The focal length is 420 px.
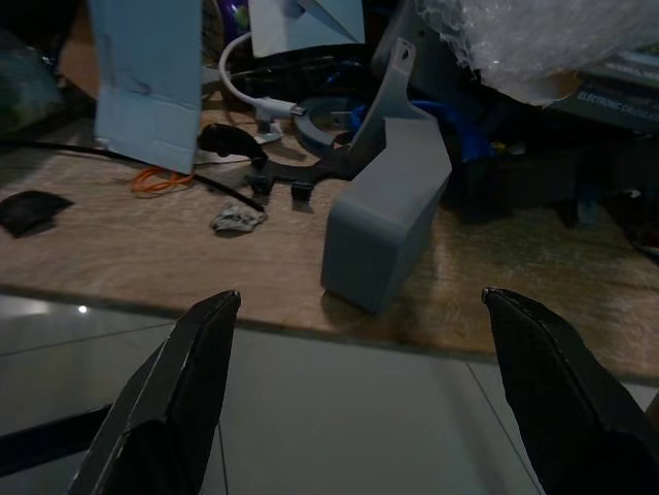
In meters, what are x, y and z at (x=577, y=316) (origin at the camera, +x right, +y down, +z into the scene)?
(0.112, 0.031, 0.188)

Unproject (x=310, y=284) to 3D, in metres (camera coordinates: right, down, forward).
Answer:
(-0.009, 0.017, 0.190)

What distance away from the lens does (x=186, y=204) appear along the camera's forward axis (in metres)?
0.225

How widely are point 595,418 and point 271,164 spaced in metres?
0.218

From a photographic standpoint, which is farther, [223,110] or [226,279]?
[223,110]

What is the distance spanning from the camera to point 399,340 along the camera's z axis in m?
0.173

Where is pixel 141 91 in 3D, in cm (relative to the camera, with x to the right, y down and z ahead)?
(-11.3, -9.3, 24.9)

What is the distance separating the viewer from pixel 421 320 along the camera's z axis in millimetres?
177

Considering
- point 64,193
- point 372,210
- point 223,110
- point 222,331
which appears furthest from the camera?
point 223,110

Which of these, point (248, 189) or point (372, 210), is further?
point (248, 189)

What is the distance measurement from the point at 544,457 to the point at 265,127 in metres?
0.264

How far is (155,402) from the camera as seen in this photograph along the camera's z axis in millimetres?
66

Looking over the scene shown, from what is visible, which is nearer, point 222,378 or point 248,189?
point 222,378

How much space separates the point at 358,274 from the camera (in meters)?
0.172

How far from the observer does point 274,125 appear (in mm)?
296

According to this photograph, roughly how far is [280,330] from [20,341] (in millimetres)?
994

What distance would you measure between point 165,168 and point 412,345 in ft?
0.592

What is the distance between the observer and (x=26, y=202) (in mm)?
209

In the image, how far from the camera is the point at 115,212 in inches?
8.45

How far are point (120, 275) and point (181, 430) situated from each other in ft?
0.444

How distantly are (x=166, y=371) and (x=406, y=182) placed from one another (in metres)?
0.135

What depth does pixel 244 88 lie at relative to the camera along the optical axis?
0.322 meters

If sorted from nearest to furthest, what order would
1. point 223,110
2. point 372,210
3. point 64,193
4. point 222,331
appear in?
point 222,331 → point 372,210 → point 64,193 → point 223,110
